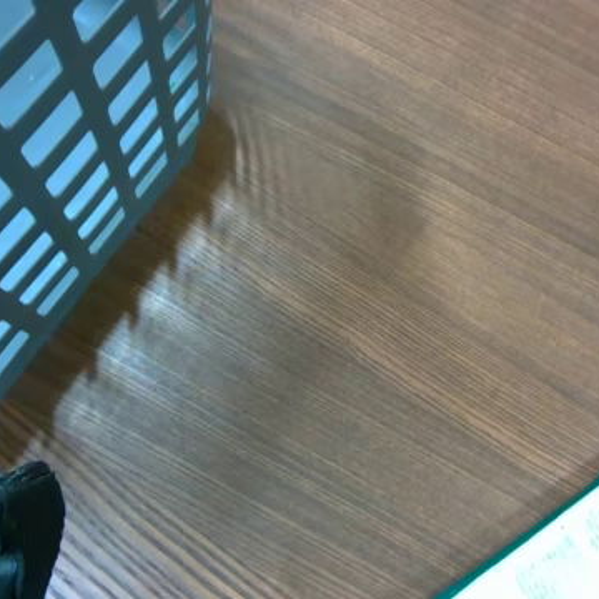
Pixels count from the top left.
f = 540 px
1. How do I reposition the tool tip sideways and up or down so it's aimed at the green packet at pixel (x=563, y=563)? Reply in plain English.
Go 11.8 cm to the right and 18.1 cm down.
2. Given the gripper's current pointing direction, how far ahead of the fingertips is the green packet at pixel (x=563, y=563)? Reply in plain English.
Something like 12.7 cm.
